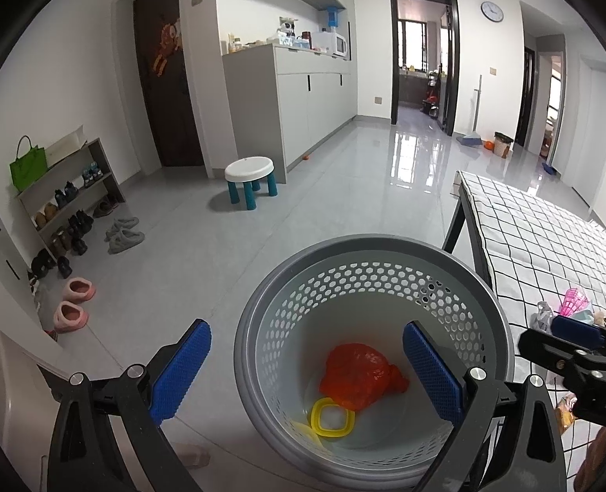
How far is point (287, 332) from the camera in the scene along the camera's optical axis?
283 millimetres

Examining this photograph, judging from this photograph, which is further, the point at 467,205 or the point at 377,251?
the point at 467,205

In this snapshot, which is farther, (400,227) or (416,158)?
(416,158)

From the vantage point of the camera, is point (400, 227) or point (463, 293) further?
point (400, 227)

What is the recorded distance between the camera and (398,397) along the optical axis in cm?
31.8

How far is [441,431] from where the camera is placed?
167mm

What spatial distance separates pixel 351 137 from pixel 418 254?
2233mm

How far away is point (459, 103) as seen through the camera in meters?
2.08

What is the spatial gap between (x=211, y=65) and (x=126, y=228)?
1085 millimetres

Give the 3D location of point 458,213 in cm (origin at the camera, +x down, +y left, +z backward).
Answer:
(-7.8, -35.6, -46.4)

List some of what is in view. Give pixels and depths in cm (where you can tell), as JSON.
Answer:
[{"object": "grey perforated basket", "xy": [370, 247], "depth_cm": 28.6}, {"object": "crumpled red plastic bag", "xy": [360, 374], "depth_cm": 32.9}, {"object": "yellow ring", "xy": [331, 413]}, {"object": "shoe rack", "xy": [66, 204]}]

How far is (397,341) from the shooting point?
335mm

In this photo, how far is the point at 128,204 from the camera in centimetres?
152.0

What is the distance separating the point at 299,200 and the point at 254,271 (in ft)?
1.74

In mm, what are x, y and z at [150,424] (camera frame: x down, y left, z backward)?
(47, 42, -41)

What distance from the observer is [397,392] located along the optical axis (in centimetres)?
32.7

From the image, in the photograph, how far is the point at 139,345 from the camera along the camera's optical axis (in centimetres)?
65.7

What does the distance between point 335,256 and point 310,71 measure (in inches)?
62.87
